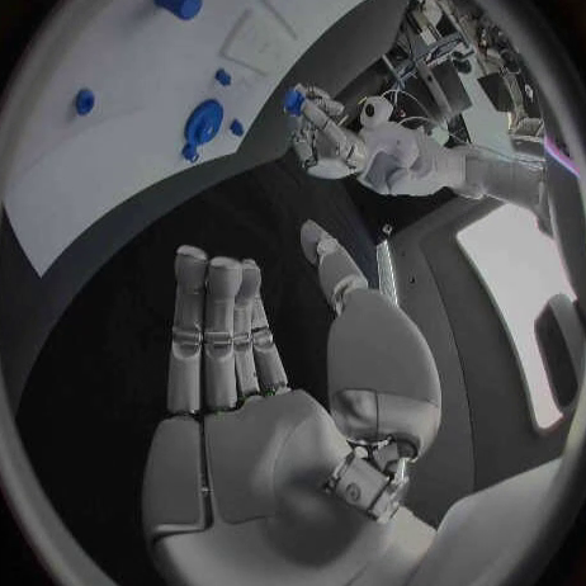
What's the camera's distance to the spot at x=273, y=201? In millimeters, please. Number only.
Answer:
1065
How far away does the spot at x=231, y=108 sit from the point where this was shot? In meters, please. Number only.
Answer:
0.20
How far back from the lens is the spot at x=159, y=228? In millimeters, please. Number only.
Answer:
500
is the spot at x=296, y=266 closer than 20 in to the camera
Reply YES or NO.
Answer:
NO
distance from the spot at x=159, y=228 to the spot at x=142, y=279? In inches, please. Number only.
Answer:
7
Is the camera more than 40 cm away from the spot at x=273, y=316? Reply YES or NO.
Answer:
YES
